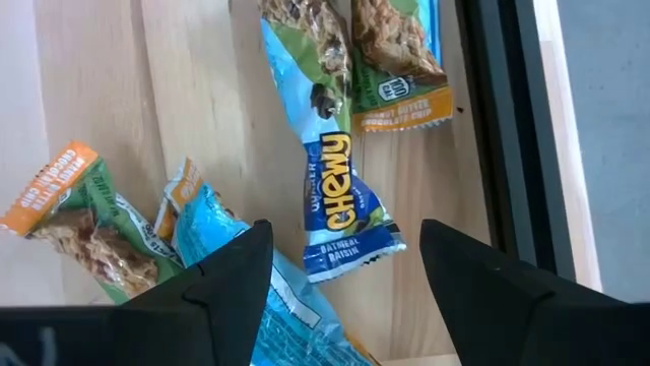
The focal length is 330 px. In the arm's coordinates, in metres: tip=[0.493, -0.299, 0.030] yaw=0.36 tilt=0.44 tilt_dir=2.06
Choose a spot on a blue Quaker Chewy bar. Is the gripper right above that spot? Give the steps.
Blue Quaker Chewy bar: at (352, 232)
Going straight down, the gripper lands at: (354, 234)
Error right in the picture ≈ -0.001 m
Error up in the picture ≈ 0.001 m
Picture right, in the arm's axes = (cos(yaw), sin(yaw)) = (cos(0.36), sin(0.36)) = (0.936, 0.352)
Picture up, in the arm's axes = (-sin(yaw), cos(yaw)) = (-0.352, 0.936)
Move = error right · picture right + error up · picture up = -0.001 · (0.936, 0.352) + 0.001 · (-0.352, 0.936) = (-0.001, 0.001) m
New position = tip + move = (0.493, -0.299) + (-0.001, 0.001) = (0.492, -0.298) m
Length of the move = √((-0.001)² + 0.001²) = 0.001 m
Lined up (within 0.02 m)? 0.001 < 0.02, so yes
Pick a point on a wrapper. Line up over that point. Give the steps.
Wrapper: at (68, 211)
Going straight down, the gripper lands at: (354, 234)
Error right in the picture ≈ -0.104 m
Error up in the picture ≈ 0.007 m
Picture right, in the arm's axes = (cos(yaw), sin(yaw)) = (cos(0.36), sin(0.36)) = (0.936, 0.352)
Picture up, in the arm's axes = (-sin(yaw), cos(yaw)) = (-0.352, 0.936)
Move = error right · picture right + error up · picture up = -0.104 · (0.936, 0.352) + 0.007 · (-0.352, 0.936) = (-0.100, -0.030) m
New position = tip + move = (0.493, -0.299) + (-0.100, -0.030) = (0.393, -0.329) m
Length of the move = √((-0.100)² + (-0.030)²) = 0.104 m
Lined up to begin with (within 0.02 m)? 0.104 ≥ 0.02, so no
